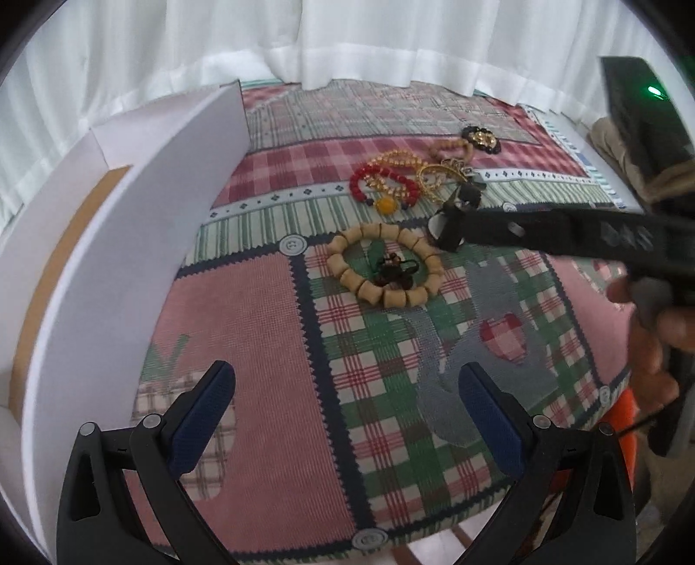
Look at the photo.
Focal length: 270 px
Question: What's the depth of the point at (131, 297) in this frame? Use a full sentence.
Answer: Along the camera's viewing axis, the point at (131, 297) is 14.9 cm out.

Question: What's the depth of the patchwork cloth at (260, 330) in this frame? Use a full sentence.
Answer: Along the camera's viewing axis, the patchwork cloth at (260, 330) is 18.5 cm out.

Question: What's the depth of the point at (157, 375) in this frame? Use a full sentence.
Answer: Along the camera's viewing axis, the point at (157, 375) is 16.1 cm out.

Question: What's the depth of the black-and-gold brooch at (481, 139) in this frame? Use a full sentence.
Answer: Along the camera's viewing axis, the black-and-gold brooch at (481, 139) is 32.7 cm out.

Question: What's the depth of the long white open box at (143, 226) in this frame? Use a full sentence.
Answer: Along the camera's viewing axis, the long white open box at (143, 226) is 15.2 cm out.

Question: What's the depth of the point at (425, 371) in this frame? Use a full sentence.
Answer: Along the camera's viewing axis, the point at (425, 371) is 17.4 cm out.

